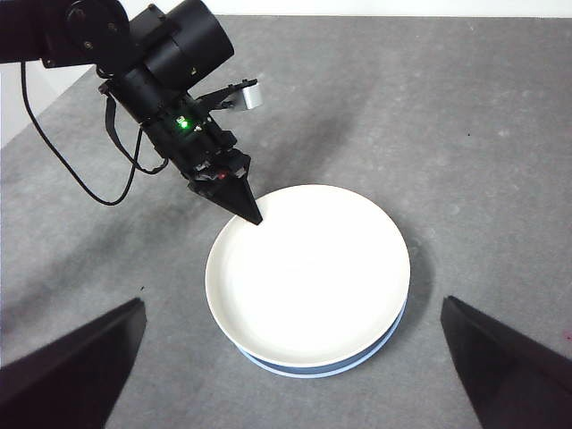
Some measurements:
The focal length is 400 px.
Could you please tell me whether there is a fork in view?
No, there isn't
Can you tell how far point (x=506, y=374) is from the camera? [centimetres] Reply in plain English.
I'd estimate 9.0 cm.
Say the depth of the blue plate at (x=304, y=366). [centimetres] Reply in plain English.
Maybe 35.9 cm.
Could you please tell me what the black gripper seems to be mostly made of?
Plastic
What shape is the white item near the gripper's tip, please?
Round
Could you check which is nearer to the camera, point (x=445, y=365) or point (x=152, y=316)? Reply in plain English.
Point (x=445, y=365).
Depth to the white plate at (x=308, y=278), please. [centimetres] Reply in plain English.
42.8 cm, roughly.
